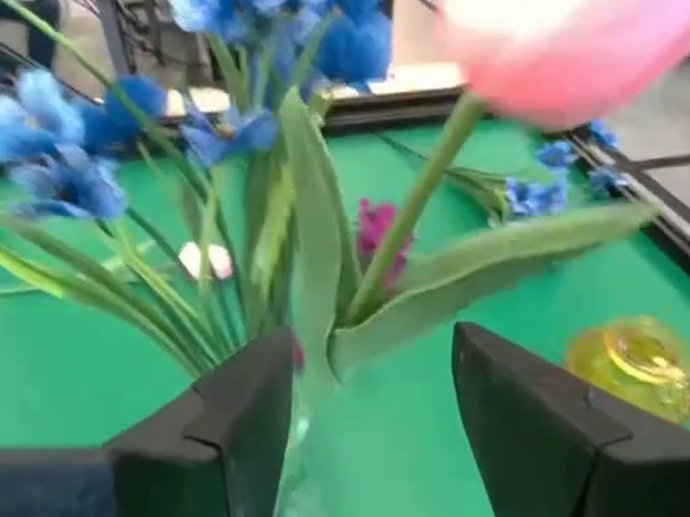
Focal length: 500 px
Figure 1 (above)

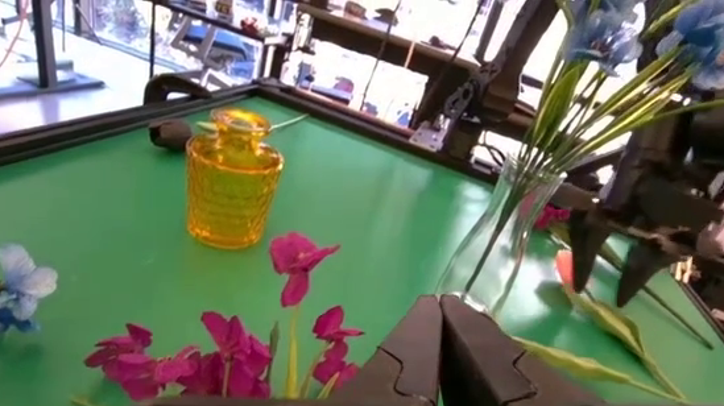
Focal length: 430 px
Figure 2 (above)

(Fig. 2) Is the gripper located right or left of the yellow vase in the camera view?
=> Right.
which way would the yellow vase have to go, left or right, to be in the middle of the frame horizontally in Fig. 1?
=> Left.
